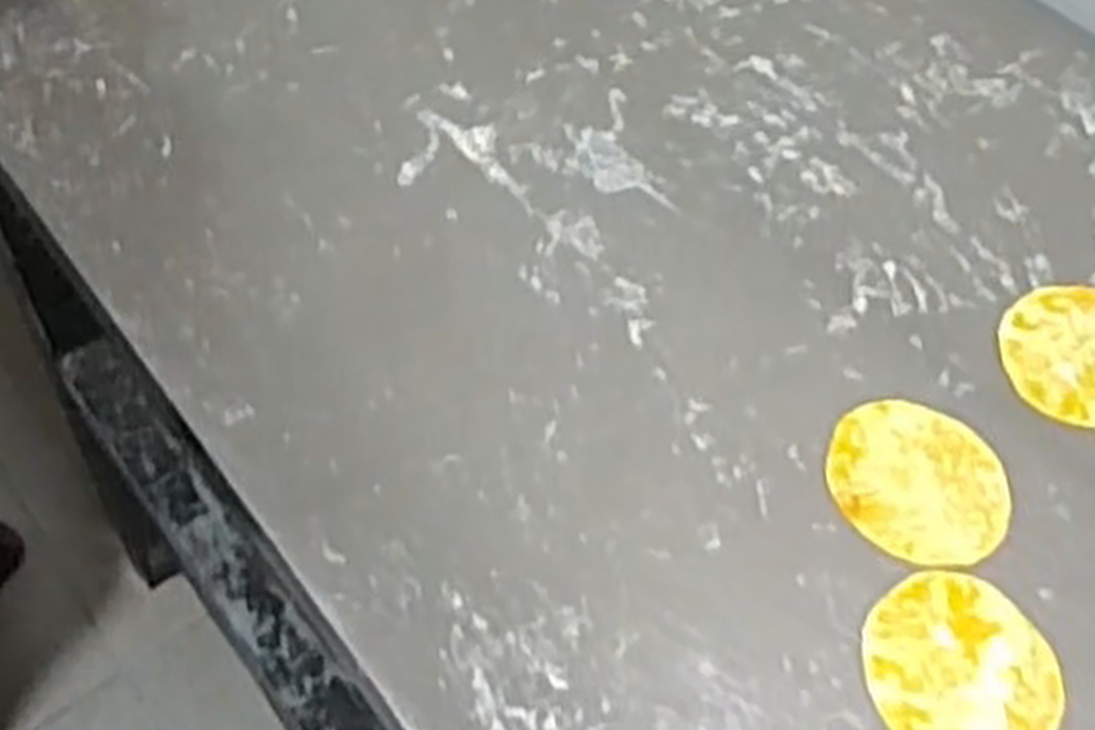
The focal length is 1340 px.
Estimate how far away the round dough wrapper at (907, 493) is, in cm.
65.1
